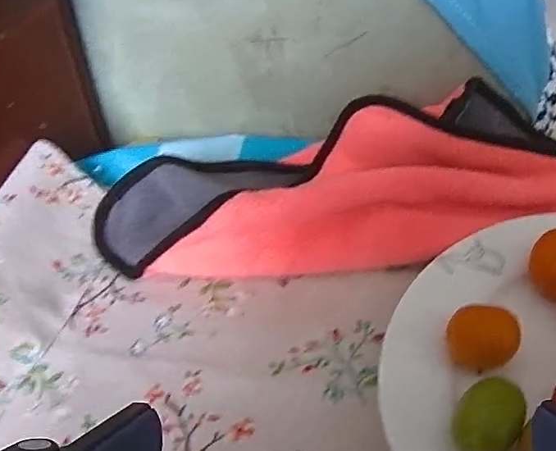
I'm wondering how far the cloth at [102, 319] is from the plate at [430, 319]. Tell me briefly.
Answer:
My estimate is 0.167m.
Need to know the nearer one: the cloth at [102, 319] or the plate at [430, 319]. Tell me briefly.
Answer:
I'd say the plate.
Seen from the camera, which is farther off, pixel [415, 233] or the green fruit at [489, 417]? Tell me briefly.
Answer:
Pixel [415, 233] lies farther out.
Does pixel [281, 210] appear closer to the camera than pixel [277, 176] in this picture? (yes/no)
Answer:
yes
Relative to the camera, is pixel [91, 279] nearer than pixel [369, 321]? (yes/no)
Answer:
no
